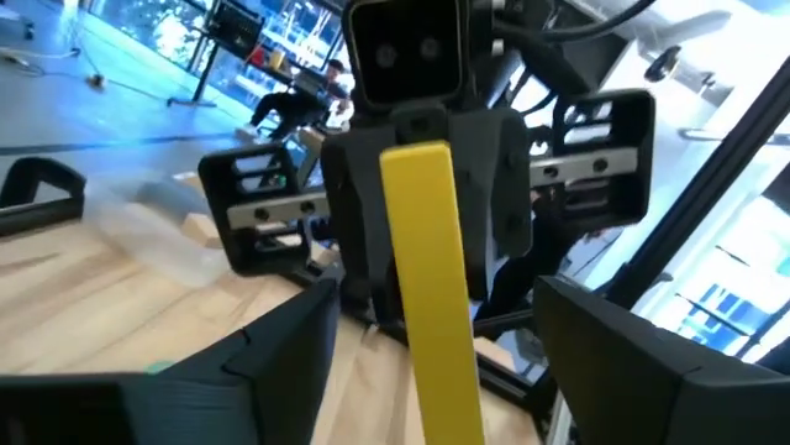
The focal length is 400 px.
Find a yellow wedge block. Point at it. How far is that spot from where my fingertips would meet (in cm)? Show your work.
Where the fingertips would meet: at (436, 296), depth ≈ 11.0 cm
Yellow wedge block: at (417, 179), depth ≈ 8.5 cm
Ahead = object depth - fingertip depth = 8.5 - 11.0 = -2.5 cm
Right of the fingertips ≈ -0.6 cm
Down from the fingertips ≈ -2.9 cm
Distance = √(ahead² + right² + down²) = √((-2.5)² + (-0.6)² + (-2.9)²) = 3.9 cm
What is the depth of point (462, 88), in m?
0.17
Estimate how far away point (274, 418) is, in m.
0.07
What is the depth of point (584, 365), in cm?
8.2
